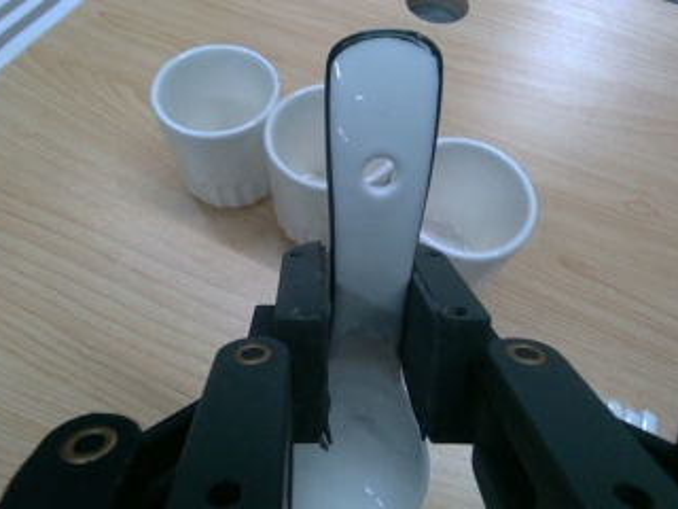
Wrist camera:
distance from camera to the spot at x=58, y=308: 23.5 centimeters
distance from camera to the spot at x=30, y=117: 29.0 centimeters
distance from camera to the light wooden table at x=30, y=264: 24.5 centimeters
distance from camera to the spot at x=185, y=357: 22.9 centimeters
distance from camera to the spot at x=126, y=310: 23.7 centimeters
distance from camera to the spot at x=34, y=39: 32.1 centimeters
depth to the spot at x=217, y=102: 25.7 centimeters
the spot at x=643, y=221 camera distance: 28.4 centimeters
